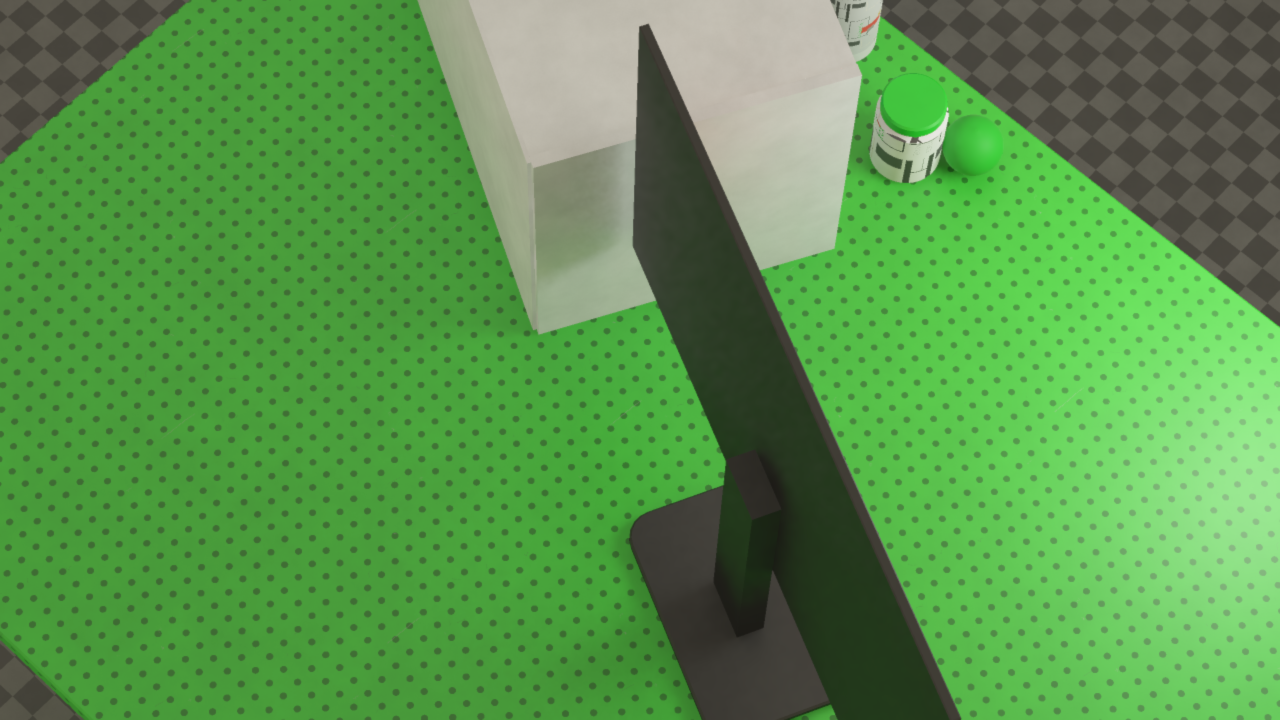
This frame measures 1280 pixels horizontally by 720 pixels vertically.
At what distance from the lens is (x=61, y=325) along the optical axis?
2.800 metres

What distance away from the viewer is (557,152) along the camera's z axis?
8.284ft

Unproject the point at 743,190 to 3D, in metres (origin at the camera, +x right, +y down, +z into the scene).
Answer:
(0.090, -0.147, 2.679)

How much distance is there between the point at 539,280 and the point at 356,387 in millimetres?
204

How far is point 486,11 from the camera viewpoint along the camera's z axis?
2.581m

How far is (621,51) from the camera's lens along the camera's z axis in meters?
2.567

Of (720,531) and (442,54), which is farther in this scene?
(442,54)

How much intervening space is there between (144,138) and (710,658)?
0.731 metres

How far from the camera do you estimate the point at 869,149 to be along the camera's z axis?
113.49 inches

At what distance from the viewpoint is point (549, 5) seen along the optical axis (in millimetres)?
2585

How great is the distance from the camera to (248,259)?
9.287 ft

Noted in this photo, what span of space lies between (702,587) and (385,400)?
0.335m

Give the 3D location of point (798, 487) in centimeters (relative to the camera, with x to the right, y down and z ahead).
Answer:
(12.0, 9.7, 235.0)

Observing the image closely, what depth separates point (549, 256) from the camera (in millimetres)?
2671

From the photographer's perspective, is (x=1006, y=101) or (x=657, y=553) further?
(x=1006, y=101)

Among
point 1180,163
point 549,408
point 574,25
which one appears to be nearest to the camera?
point 574,25

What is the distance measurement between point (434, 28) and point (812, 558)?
750 millimetres
